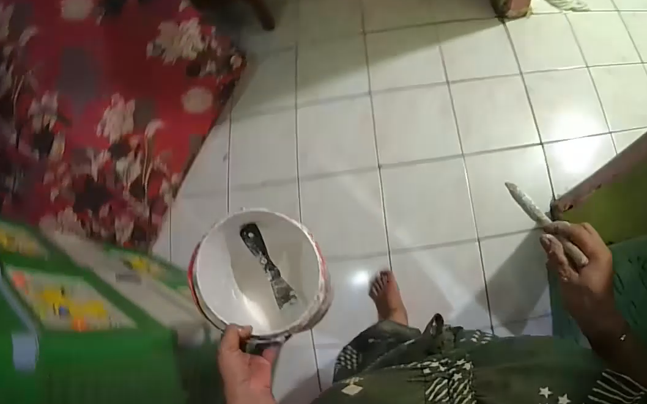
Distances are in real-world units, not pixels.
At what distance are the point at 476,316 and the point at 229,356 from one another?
0.89 meters

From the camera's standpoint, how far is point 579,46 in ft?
3.69

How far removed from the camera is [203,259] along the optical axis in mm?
512

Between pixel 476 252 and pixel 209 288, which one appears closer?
pixel 209 288

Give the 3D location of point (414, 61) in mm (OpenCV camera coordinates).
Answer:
(332, -530, 1319)

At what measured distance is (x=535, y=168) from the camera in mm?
1126

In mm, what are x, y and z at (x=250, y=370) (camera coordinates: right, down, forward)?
(-100, 211, 436)

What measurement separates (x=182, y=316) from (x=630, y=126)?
155.4 cm

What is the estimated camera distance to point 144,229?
1.32m

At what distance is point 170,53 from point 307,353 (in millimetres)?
1121

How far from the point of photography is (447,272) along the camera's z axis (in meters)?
1.12

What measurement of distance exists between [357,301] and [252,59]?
104.7 centimetres

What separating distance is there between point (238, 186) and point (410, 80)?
0.75 metres

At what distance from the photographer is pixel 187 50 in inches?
48.81

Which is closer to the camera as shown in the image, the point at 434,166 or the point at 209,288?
the point at 209,288

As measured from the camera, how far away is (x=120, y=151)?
3.908 feet

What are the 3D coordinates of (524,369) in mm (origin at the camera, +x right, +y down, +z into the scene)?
(140, 130, 230)

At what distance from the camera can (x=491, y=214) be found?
1.14 meters

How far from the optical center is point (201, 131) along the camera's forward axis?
1.40 m

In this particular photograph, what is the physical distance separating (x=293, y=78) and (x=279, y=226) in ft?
3.01
